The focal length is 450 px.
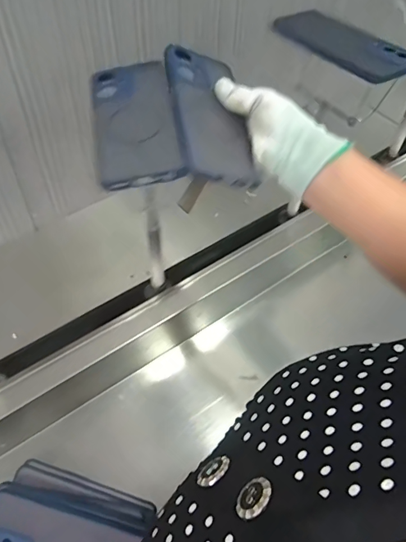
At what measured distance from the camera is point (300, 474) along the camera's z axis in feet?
0.812

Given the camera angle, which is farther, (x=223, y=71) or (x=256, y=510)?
(x=223, y=71)

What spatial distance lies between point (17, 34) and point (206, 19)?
281 millimetres

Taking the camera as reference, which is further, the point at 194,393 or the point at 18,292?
the point at 194,393

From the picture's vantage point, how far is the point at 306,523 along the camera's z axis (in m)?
0.225

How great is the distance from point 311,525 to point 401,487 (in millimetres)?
49

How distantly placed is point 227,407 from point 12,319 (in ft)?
1.553

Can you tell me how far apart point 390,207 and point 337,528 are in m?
0.276

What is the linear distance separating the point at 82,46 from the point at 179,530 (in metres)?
0.545

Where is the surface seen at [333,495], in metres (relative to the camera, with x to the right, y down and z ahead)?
(0.066, 0.114, 0.227)

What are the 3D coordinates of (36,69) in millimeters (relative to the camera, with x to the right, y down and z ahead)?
(-203, -244, 548)

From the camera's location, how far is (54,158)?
647 millimetres

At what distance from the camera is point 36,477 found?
0.487m

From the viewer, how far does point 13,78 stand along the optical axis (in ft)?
1.768

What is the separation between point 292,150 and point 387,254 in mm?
126

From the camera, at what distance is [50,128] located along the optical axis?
61.2 centimetres

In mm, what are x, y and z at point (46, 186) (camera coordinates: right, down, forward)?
(-235, -126, 667)

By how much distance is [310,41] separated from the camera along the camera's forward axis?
0.537 meters

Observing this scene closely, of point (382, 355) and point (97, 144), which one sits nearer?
point (382, 355)

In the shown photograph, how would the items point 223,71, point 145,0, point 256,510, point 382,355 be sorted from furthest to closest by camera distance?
point 145,0 > point 223,71 > point 382,355 > point 256,510

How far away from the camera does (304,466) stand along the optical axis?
250mm

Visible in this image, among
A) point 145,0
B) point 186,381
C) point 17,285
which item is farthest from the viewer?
point 186,381

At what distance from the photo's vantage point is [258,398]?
0.323 m
